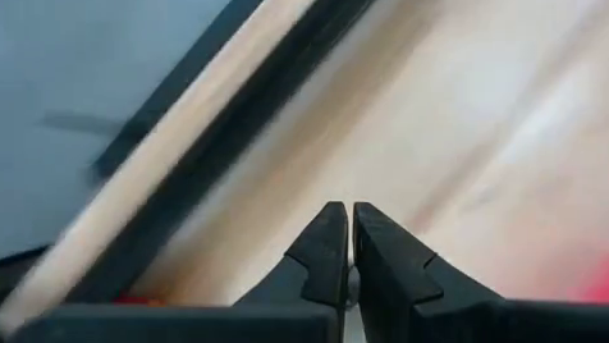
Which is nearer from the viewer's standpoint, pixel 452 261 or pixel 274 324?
pixel 274 324

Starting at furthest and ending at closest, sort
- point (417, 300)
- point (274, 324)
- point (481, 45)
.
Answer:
point (481, 45), point (417, 300), point (274, 324)

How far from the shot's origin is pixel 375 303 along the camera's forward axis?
7.9cm

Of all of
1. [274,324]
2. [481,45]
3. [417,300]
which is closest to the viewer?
[274,324]

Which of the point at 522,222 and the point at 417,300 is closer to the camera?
the point at 417,300

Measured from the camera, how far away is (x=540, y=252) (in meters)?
0.200

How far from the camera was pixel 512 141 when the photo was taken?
199 millimetres

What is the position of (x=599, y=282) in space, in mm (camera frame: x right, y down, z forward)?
(142, 53, 197)

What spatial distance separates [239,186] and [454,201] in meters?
0.107

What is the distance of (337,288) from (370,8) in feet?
0.566

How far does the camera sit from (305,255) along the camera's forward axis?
0.247 ft

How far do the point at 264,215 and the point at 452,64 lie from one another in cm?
12.0

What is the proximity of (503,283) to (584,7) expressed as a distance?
14.0 cm

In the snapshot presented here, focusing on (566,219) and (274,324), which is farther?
(566,219)

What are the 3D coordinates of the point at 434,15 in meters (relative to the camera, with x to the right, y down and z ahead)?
(0.064, -0.077, 0.200)

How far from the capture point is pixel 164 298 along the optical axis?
8.60 inches

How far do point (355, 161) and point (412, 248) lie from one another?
0.131 metres

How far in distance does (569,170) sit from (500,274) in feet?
0.198

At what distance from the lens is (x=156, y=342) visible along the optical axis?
0.121ft

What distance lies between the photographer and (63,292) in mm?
207

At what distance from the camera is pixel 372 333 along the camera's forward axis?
8.2cm

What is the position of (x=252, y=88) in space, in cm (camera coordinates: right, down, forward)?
(-2.5, -4.0, 19.8)

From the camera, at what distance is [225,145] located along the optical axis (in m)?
0.203
